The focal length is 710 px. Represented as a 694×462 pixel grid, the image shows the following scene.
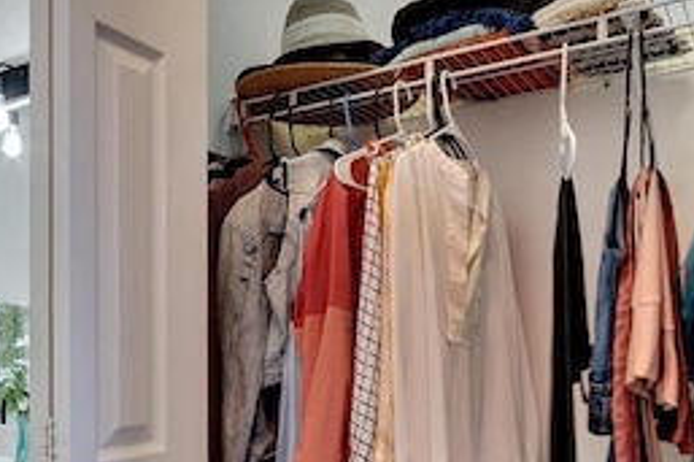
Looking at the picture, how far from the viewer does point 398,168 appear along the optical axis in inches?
53.0

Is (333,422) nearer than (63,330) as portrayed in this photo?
No

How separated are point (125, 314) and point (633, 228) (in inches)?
33.6

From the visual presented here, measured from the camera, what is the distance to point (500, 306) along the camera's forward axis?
54.9 inches

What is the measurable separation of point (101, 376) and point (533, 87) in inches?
45.9

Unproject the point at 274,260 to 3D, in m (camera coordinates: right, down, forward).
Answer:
(-0.16, 0.07, 1.49)

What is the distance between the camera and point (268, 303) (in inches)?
56.3

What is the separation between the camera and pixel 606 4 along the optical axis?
4.63 ft

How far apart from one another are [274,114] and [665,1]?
0.83m

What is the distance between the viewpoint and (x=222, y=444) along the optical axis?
1.38 meters

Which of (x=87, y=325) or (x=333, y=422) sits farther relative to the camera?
(x=333, y=422)

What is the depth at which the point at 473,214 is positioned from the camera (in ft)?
4.45

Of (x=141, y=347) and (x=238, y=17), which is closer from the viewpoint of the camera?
(x=141, y=347)

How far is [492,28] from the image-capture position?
1.52 metres

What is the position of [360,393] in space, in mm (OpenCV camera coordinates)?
(21, 290, 1226)

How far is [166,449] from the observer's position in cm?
115

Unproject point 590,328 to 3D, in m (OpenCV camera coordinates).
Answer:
(0.43, 0.19, 1.32)

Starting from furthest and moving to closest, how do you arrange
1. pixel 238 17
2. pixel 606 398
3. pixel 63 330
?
1. pixel 238 17
2. pixel 606 398
3. pixel 63 330

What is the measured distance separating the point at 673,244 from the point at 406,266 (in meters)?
0.44

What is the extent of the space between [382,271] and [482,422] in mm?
345

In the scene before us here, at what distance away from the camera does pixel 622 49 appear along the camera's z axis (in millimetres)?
1510

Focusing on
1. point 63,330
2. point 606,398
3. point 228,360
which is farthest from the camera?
point 228,360

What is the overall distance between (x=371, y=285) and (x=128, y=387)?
0.46 meters
